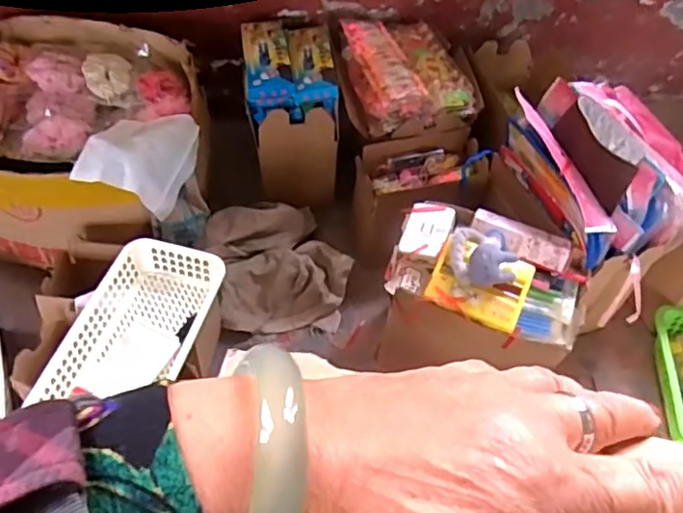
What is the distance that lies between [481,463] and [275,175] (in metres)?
0.908

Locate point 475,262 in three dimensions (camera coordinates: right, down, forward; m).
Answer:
(0.156, 0.007, 0.711)

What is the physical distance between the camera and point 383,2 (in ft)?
3.661

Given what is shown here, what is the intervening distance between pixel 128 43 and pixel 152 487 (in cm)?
95.6

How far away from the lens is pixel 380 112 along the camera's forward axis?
958 mm

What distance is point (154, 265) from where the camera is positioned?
767 millimetres

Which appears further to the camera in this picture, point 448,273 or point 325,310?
point 325,310

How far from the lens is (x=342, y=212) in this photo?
111.1 centimetres

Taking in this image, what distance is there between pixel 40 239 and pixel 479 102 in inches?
27.75

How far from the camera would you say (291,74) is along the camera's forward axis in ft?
3.141

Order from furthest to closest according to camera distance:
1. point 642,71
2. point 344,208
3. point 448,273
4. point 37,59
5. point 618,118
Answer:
point 642,71, point 344,208, point 37,59, point 618,118, point 448,273

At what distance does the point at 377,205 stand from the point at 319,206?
0.199 metres

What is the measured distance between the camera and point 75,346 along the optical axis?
66.8 cm

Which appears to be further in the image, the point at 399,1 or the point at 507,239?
the point at 399,1

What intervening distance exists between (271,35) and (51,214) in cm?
45.0

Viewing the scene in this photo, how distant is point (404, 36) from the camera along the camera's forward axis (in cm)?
108.9

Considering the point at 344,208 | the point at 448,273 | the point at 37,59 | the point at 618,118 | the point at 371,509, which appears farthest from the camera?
the point at 344,208

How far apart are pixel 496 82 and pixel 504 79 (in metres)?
0.018

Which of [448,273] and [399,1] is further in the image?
[399,1]

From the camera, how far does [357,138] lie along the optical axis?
3.309 ft

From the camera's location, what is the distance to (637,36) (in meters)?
1.293

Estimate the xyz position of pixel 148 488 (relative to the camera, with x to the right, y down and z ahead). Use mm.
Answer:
(-46, 55, 146)

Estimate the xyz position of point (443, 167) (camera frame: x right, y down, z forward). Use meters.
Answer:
(0.168, -0.147, 1.008)
